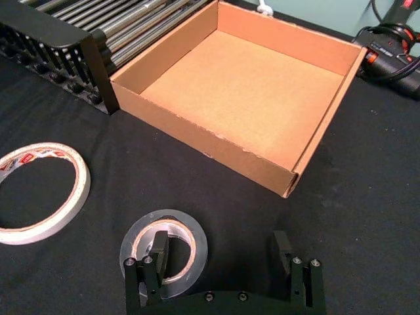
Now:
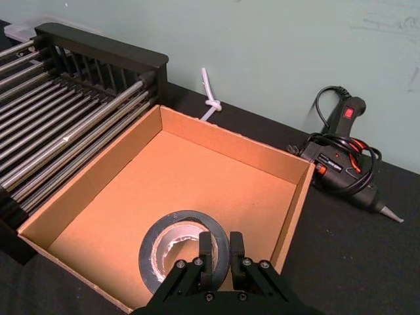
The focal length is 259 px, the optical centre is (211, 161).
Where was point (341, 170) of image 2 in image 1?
[392, 56]
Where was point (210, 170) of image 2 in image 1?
[263, 61]
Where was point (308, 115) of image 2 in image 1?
[361, 17]
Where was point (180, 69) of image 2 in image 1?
out of view
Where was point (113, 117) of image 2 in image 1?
[181, 0]
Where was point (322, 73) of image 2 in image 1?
out of view
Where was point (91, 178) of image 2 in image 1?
[161, 53]
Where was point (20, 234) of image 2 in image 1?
[112, 81]
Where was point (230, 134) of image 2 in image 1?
[284, 25]
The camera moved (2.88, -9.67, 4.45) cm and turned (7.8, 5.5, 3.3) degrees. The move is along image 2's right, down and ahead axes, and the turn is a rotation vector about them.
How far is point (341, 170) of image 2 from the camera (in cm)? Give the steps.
Same point in image 1: (392, 56)
Lens distortion: small
With the camera's turn undone = (392, 56) rotated by (-7.8, -5.5, -3.3) degrees = (346, 91)
Disparity in y = 91 - 170 = -79 px
Pixels from centre = 91 - 161 = -70 px
Depth = (focal length * move down - pixels from centre * move ahead) / disparity = (259 * (-9.67) - (-70) * 4.45) / (-79) = (-2504.53 - (-311.5)) / (-79) = -2193.03 / (-79) = 27.8 cm
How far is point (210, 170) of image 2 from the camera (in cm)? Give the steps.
Same point in image 1: (263, 61)
Lens distortion: small
With the camera's turn undone = (263, 61) rotated by (-7.8, -5.5, -3.3) degrees = (231, 99)
Disparity in y = 99 - 170 = -71 px
Pixels from centre = 99 - 161 = -62 px
Depth = (focal length * move down - pixels from centre * move ahead) / disparity = (259 * (-9.67) - (-62) * 4.45) / (-71) = (-2504.53 - (-275.9)) / (-71) = -2228.63 / (-71) = 31.4 cm
